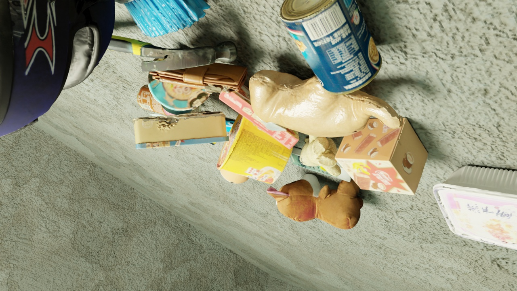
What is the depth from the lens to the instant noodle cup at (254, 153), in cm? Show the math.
Opposite edges: (224, 142), (280, 174)
True span across the view ≈ 12.5 cm
Apparent span = sqrt((280 - 224)^2 + (174 - 142)^2) = 64 px
Focal length ≈ 370 px
Distance from the camera = focal length * true span / apparent span = 370 * 12.5 / 64 = 72.3 cm
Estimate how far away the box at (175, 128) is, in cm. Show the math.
Opposite edges: (134, 133), (225, 126)
True span across the view ≈ 17.1 cm
Apparent span = sqrt((225 - 134)^2 + (133 - 126)^2) = 91 px
Distance from the camera = focal length * true span / apparent span = 370 * 17.1 / 91 = 69.5 cm
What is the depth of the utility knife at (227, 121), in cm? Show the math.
Opposite edges: (151, 114), (229, 131)
True span across the view ≈ 18.4 cm
Apparent span = sqrt((229 - 151)^2 + (131 - 114)^2) = 80 px
Distance from the camera = focal length * true span / apparent span = 370 * 18.4 / 80 = 85.1 cm
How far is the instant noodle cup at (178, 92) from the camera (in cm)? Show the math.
Opposite edges: (148, 80), (209, 96)
True span across the view ≈ 11.6 cm
Apparent span = sqrt((209 - 148)^2 + (96 - 80)^2) = 63 px
Distance from the camera = focal length * true span / apparent span = 370 * 11.6 / 63 = 68.1 cm
